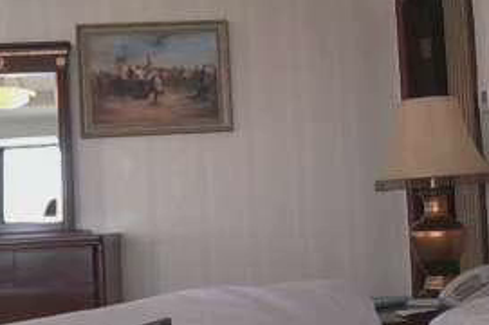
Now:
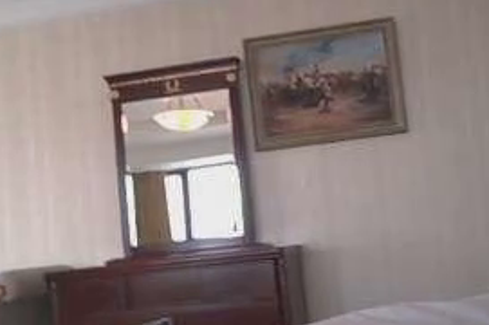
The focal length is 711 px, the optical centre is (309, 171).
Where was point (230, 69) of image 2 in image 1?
[60, 53]
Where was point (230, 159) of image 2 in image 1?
[50, 142]
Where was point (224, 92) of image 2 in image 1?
[51, 75]
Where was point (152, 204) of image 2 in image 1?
out of view
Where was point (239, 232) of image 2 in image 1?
[55, 216]
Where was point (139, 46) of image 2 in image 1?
out of view
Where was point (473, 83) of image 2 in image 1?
[297, 91]
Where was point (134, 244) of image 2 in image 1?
out of view
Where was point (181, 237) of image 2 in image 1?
out of view
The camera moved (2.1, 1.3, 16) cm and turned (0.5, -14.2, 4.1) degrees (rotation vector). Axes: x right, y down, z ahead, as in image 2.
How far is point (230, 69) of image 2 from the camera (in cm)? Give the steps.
Match in image 1: (60, 53)
Lens distortion: small
Corrected for the turn = (60, 53) rotated by (-0.5, 14.2, -4.1) degrees = (239, 77)
Shift in x = 239 - 230 = 9 px, too small to triangulate
Estimated depth ≈ 356.8 cm
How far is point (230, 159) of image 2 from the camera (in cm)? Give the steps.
Match in image 1: (50, 142)
Lens distortion: small
Corrected for the turn = (50, 142) rotated by (-0.5, 14.2, -4.1) degrees = (235, 161)
Shift in x = 235 - 230 = 5 px, too small to triangulate
Estimated depth ≈ 356.7 cm
